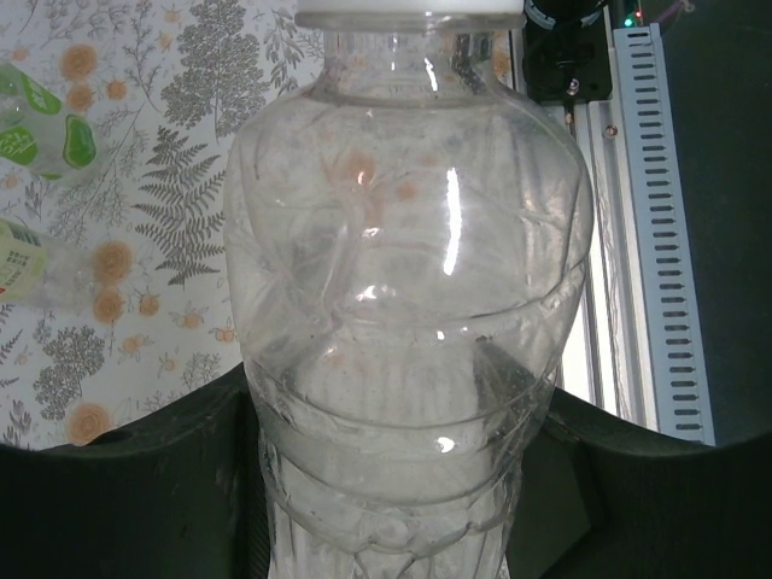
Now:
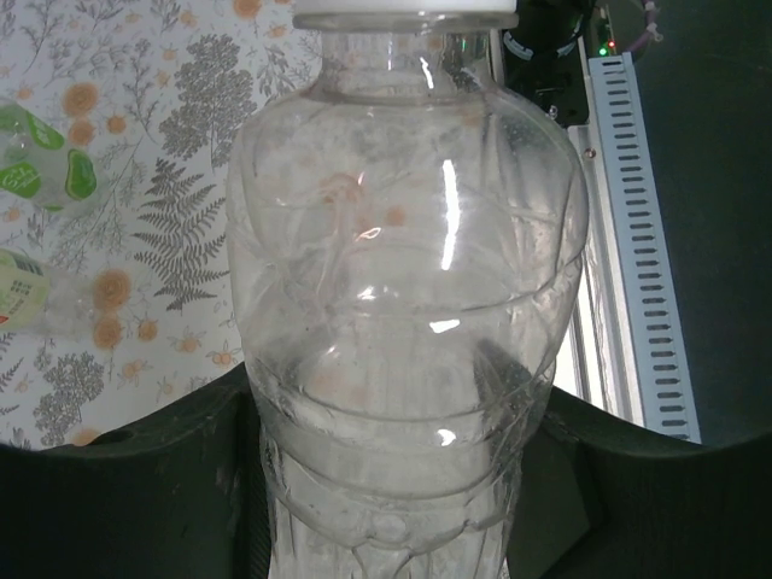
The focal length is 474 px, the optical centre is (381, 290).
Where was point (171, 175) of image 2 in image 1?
[174, 144]
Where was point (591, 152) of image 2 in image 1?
[613, 129]
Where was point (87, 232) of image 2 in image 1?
[87, 202]
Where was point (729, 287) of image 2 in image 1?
[750, 274]
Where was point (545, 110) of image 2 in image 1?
[566, 83]
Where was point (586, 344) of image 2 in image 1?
[599, 329]
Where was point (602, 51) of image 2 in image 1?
[628, 21]
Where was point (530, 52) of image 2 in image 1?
[552, 21]
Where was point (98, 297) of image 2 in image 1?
[98, 269]
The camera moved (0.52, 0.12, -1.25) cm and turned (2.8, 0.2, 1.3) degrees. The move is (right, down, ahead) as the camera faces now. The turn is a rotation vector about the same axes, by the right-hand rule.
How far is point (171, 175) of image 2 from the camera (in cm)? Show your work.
In image 1: (174, 144)
Lens distortion: small
Corrected for the turn = (174, 144) rotated by (-2.8, -0.2, -1.3) degrees = (172, 173)
Disparity in y = 173 - 175 = -2 px, too small to triangulate
Depth ≈ 46.4 cm
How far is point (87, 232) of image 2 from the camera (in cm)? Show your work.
In image 1: (87, 202)
Lens distortion: small
Corrected for the turn = (87, 202) rotated by (-2.8, -0.2, -1.3) degrees = (85, 232)
Disparity in x = 85 - 87 = -2 px, too small to triangulate
Depth ≈ 45.9 cm
